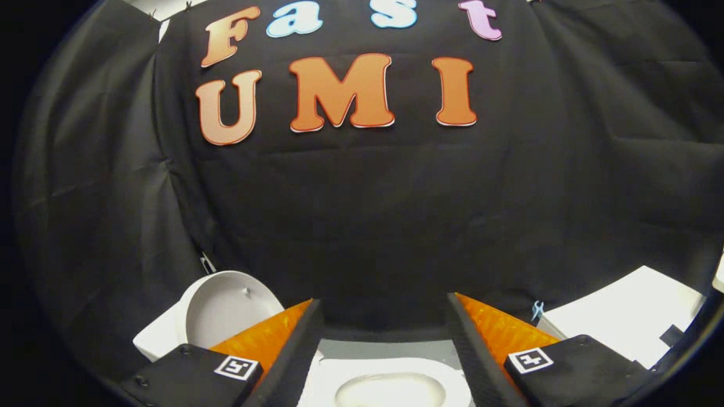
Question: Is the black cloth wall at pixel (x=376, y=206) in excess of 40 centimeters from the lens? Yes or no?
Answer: yes

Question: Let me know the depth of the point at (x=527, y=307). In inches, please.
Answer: 41.0 inches.

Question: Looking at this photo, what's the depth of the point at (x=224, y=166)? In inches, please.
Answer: Depth: 37.9 inches.

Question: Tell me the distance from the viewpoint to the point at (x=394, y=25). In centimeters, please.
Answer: Depth: 81.9 centimeters.

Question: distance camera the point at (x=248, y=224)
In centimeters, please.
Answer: Roughly 103.4 centimeters.

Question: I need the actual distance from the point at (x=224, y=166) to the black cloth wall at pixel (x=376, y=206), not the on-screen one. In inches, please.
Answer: About 26.0 inches.

